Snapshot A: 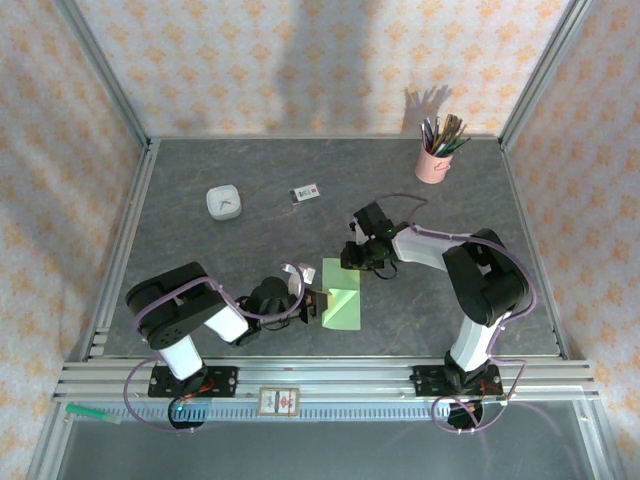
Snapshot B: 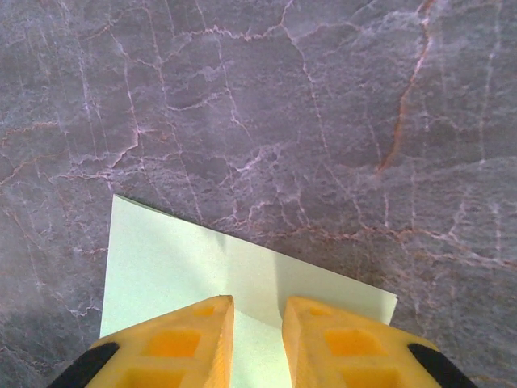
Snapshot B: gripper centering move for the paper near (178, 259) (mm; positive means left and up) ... 29, 5
